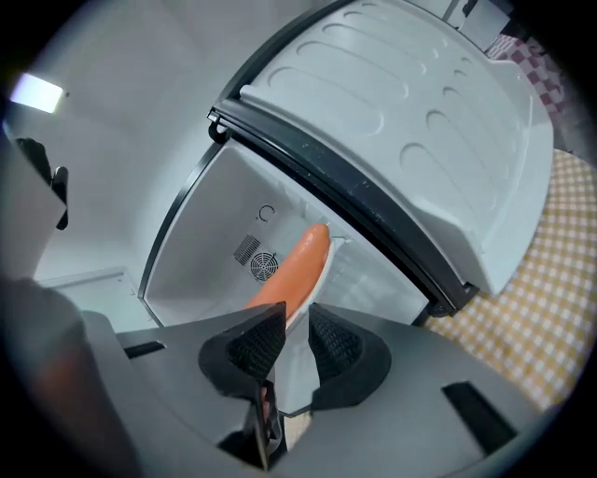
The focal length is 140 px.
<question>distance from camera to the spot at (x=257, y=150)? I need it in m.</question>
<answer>~0.181 m.</answer>
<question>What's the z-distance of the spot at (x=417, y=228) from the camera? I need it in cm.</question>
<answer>~11.6 cm.</answer>
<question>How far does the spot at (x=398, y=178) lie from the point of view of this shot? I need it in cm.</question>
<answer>~10.6 cm.</answer>
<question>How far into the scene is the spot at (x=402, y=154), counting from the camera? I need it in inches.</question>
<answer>~4.1 in.</answer>
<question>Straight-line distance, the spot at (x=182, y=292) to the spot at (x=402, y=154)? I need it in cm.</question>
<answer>~49.0 cm.</answer>
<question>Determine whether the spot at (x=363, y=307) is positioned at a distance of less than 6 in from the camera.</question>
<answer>No.</answer>
